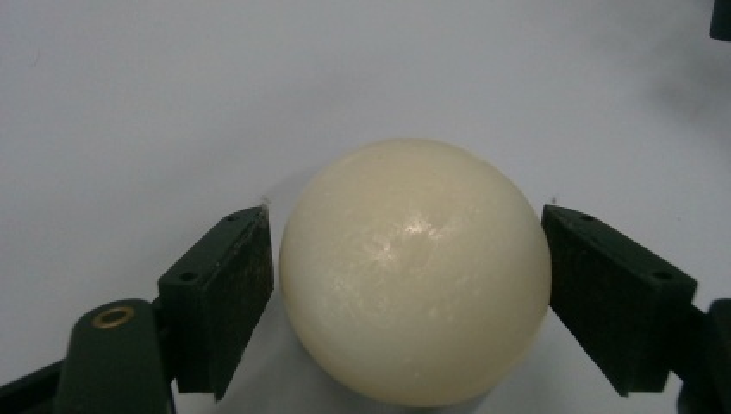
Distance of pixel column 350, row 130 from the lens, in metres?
Approximately 0.143 m.
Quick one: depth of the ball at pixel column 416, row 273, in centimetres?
Approximately 8.2 cm.
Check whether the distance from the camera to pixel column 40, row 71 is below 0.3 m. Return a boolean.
True
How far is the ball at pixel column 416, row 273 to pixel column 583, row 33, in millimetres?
Approximately 172 mm.
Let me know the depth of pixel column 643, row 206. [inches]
Approximately 5.4 in.
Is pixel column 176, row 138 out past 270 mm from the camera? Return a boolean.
False
